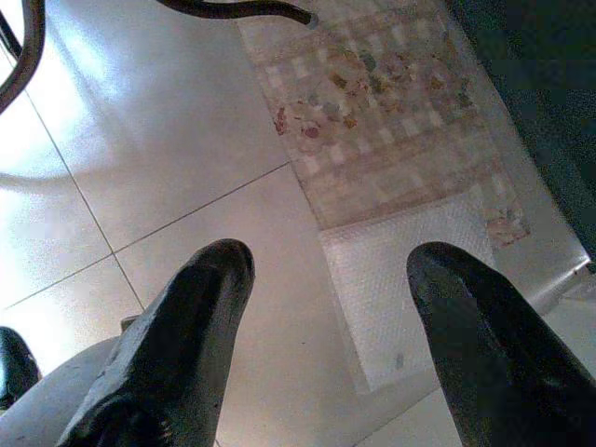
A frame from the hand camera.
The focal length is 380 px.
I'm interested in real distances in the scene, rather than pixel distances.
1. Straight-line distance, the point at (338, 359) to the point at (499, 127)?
It comes to 55.5 centimetres.
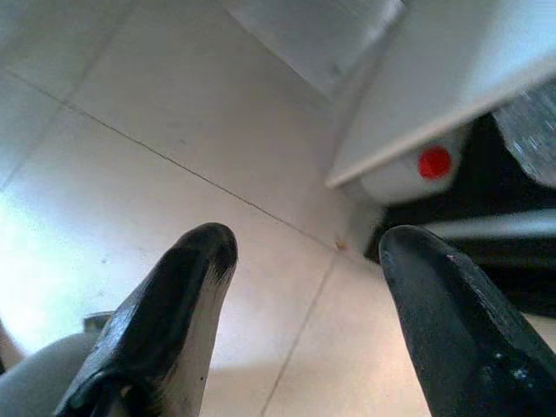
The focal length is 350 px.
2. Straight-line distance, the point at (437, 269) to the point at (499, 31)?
It comes to 36.0 centimetres.
